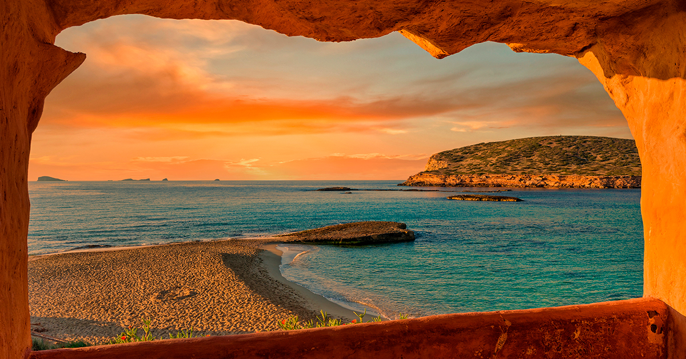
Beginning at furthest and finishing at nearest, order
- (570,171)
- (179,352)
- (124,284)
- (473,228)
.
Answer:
(570,171), (473,228), (124,284), (179,352)

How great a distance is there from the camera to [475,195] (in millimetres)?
52406

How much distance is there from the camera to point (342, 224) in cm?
2478

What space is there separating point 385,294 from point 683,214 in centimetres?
965

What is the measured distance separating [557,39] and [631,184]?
80.6 meters

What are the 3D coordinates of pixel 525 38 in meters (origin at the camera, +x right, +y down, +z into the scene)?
(1.66, -1.28, 3.21)

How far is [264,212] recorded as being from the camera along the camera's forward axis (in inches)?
1598

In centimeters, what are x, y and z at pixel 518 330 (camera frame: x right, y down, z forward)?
(132, 113, 266)

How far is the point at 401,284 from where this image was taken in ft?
41.8

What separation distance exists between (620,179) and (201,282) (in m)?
77.9

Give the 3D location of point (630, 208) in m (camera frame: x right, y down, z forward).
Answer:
(29.39, 3.01, 36.12)

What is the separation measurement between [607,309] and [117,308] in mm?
11417

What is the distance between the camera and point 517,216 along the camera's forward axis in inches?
1283

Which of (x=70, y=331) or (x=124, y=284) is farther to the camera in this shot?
(x=124, y=284)

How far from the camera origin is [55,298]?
11.0 m

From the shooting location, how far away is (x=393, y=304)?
10664 mm

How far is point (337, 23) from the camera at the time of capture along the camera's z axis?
271 cm

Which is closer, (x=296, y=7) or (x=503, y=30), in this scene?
(x=296, y=7)

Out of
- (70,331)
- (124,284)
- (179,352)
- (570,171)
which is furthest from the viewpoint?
(570,171)

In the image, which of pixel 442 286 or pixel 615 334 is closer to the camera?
pixel 615 334

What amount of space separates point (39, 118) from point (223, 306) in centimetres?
883

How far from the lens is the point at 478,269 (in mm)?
14859

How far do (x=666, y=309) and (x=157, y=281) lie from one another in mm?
13768
